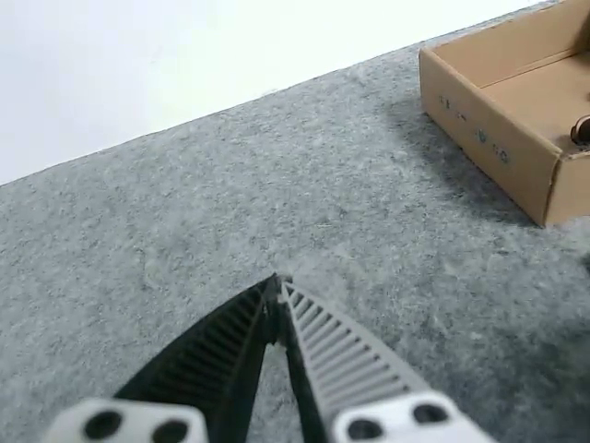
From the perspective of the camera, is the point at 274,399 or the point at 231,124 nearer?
the point at 274,399

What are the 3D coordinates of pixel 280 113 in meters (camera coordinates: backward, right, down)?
(-0.419, -0.014, -0.109)

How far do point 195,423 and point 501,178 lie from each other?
0.820 feet

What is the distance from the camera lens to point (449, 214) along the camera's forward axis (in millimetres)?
269

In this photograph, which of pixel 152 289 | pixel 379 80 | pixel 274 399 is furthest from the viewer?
pixel 379 80

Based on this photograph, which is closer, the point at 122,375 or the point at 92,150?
the point at 122,375

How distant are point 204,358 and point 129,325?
0.19 m

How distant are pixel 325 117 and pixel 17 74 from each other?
0.31 m

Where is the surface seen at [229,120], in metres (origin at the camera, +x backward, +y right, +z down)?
(-0.434, -0.068, -0.107)

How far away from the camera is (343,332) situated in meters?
0.11

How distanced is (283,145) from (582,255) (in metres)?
0.24

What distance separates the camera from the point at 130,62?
427 mm

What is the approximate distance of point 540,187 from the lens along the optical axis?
22.8cm

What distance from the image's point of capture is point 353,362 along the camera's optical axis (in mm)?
97

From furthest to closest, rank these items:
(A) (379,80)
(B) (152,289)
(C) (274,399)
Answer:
(A) (379,80)
(B) (152,289)
(C) (274,399)

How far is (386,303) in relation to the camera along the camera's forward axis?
231 millimetres

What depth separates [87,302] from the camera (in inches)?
11.25

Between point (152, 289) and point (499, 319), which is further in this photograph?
point (152, 289)

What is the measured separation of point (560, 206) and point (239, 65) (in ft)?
1.12

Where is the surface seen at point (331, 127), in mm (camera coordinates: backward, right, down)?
(-379, 34, -87)

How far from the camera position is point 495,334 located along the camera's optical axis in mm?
204

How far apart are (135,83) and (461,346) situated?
15.80 inches

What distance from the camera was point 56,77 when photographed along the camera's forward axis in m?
0.42
